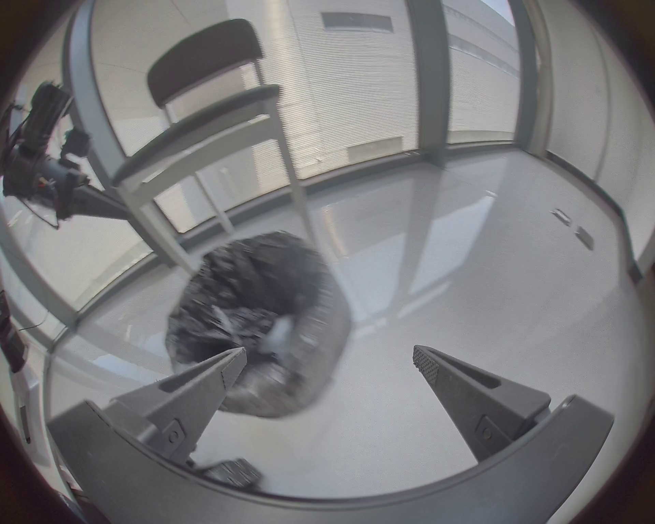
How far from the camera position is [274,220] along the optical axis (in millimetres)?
734

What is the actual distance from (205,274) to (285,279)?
123mm

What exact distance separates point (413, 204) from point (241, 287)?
671mm

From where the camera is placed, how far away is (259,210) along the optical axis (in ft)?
2.481

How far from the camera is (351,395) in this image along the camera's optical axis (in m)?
0.291

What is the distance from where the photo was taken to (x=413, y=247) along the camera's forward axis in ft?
1.644

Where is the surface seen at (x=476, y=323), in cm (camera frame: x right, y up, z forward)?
(34.2, -13.9, 31.7)

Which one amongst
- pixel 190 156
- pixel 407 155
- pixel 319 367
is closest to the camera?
pixel 319 367

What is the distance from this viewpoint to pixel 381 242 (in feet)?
1.774

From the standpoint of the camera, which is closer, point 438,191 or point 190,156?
point 190,156

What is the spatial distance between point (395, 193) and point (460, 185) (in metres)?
0.351

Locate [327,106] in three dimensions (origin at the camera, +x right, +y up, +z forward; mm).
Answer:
(2, 693, 626)

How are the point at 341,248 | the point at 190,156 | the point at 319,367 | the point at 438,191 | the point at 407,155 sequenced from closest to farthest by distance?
the point at 319,367 → the point at 190,156 → the point at 341,248 → the point at 438,191 → the point at 407,155

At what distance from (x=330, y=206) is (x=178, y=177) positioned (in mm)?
569

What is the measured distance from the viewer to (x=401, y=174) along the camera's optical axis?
0.834 metres

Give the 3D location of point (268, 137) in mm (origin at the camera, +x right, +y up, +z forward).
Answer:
(-102, 219, 260)

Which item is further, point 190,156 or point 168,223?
point 168,223

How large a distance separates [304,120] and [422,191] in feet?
1.994

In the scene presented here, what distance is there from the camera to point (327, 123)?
68.1 centimetres

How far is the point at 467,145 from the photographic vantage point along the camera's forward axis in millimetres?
897

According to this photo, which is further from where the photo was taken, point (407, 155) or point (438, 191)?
point (407, 155)

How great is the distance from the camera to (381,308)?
0.400 meters

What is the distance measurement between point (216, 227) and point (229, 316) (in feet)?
2.182
